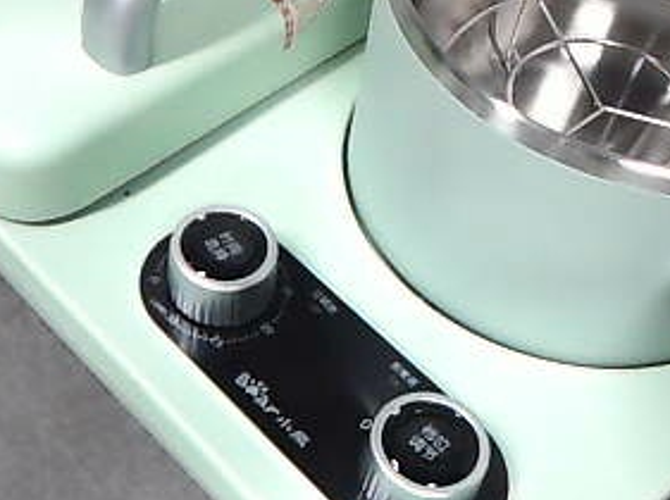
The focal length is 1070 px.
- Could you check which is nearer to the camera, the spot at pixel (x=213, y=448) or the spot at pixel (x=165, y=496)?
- The spot at pixel (x=213, y=448).
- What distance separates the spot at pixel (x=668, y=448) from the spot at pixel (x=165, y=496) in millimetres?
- About 158mm, straight-line.
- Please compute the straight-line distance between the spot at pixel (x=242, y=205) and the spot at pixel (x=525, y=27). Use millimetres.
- About 115mm.
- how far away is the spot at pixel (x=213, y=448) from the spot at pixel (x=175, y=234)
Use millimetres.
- It comes to 67mm.
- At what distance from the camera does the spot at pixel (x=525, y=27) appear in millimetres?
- 382mm from the camera.
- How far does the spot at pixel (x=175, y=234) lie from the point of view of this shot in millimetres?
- The depth is 325mm.
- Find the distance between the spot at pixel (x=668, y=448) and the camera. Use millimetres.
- 325mm or so.
